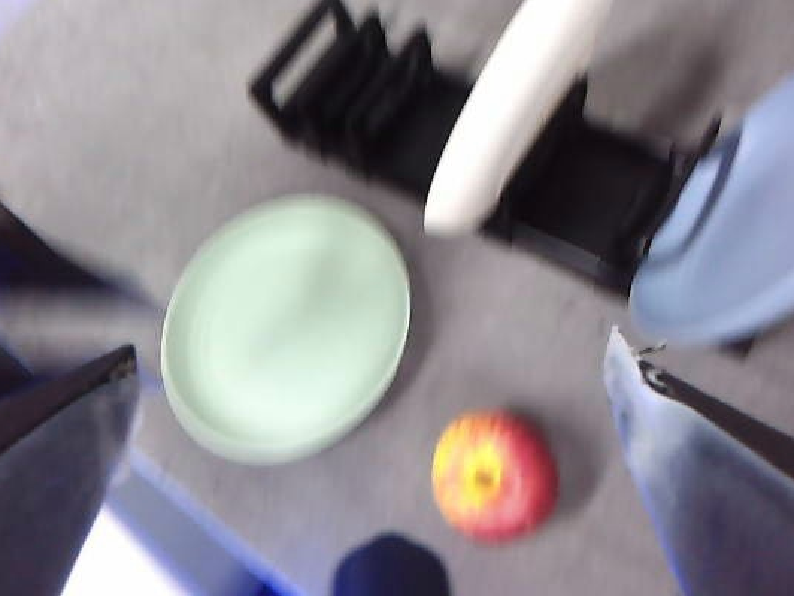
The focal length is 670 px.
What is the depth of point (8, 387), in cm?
31.0
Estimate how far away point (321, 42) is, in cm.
62.9
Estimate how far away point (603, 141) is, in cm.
49.5
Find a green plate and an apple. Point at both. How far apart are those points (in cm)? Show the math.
Green plate: pixel (287, 326), depth ≈ 51.8 cm
Apple: pixel (493, 475), depth ≈ 37.4 cm
Gap in the image plane ≈ 14.8 cm
Depth gap = 51.8 − 37.4 = 14.4 cm
Straight-line distance = √(gap in the image plane² + depth gap²) = √(14.8² + 14.4²) = 20.6 cm
